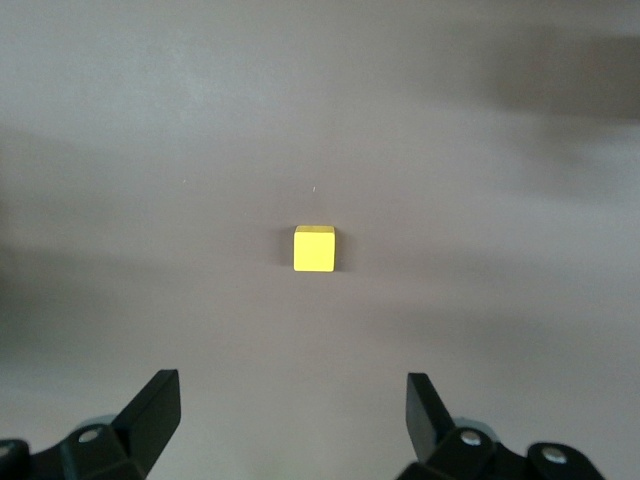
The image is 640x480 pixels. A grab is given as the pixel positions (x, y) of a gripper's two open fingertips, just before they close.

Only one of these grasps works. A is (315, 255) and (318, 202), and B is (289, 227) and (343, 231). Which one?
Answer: B

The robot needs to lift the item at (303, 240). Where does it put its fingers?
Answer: [[290, 245], [342, 246]]

